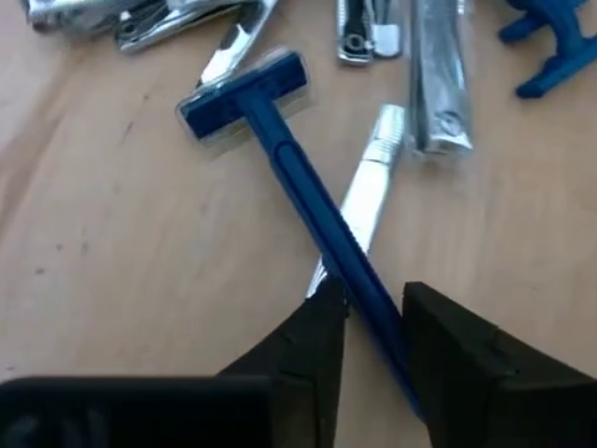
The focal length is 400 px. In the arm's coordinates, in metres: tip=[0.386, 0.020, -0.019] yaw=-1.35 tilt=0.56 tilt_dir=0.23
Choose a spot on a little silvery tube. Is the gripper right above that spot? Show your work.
Little silvery tube: pixel (361, 200)
Going straight down, the gripper lands at: (370, 294)
Error right in the image: about -0.003 m
Error up in the image: about 0.022 m
Image right, in the arm's axes = (cos(yaw), sin(yaw)) = (cos(-1.35), sin(-1.35)) = (0.219, -0.976)
Image up, in the arm's axes = (-sin(yaw), cos(yaw)) = (0.976, 0.219)
Move = error right * image right + error up * image up = -0.003 * (0.219, -0.976) + 0.022 * (0.976, 0.219) = (0.021, 0.008) m
Goal = tip + move = (0.386, 0.020) + (0.021, 0.008) = (0.407, 0.028) m
Length of the move = sqrt(0.021^2 + 0.008^2) = 0.022 m
Lined up (within 0.02 m)? 0.022 >= 0.02, so no
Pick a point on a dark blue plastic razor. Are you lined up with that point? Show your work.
Dark blue plastic razor: pixel (282, 154)
Going straight down, the gripper lands at: (370, 294)
Error right in the image: about -0.022 m
Error up in the image: about 0.033 m
Image right, in the arm's axes = (cos(yaw), sin(yaw)) = (cos(-1.35), sin(-1.35)) = (0.219, -0.976)
Image up, in the arm's axes = (-sin(yaw), cos(yaw)) = (0.976, 0.219)
Move = error right * image right + error up * image up = -0.022 * (0.219, -0.976) + 0.033 * (0.976, 0.219) = (0.027, 0.029) m
Goal = tip + move = (0.386, 0.020) + (0.027, 0.029) = (0.413, 0.049) m
Length of the move = sqrt(0.027^2 + 0.029^2) = 0.040 m
Lined up (within 0.02 m)? 0.040 >= 0.02, so no
